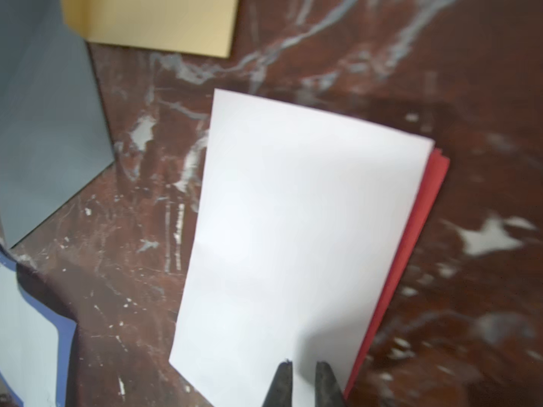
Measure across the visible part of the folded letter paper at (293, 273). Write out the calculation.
Actual size: about 11.5 cm
Endpoints: (260, 406), (334, 113)
Apparent size = sqrt((334 - 260)^2 + (406 - 113)^2) = 302 px
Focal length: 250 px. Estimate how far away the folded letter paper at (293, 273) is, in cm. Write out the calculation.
Distance = focal length * actual size / apparent size = 250 * 11.5 / 302 = 9.5 cm
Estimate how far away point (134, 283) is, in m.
0.152
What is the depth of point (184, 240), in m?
0.127
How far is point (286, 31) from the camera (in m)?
0.090
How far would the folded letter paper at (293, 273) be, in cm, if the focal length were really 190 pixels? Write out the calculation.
Distance = focal length * actual size / apparent size = 190 * 11.5 / 302 = 7.2 cm
